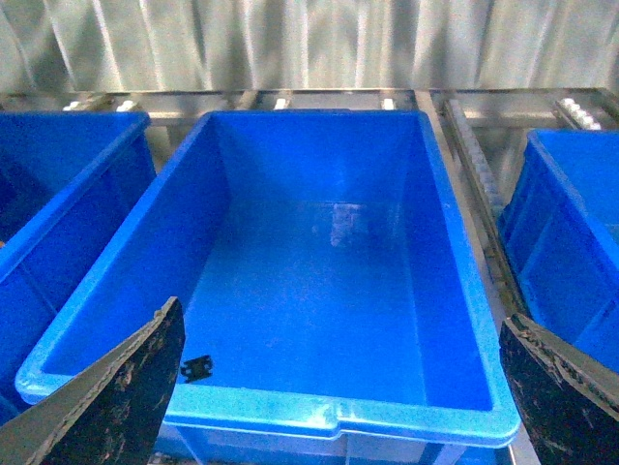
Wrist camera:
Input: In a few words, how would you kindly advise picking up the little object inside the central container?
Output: Pinch it gently from above
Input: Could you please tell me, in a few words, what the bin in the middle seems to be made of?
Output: Probably plastic
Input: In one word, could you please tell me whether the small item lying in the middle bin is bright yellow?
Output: Black
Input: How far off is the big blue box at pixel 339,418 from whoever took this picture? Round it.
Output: 23 cm
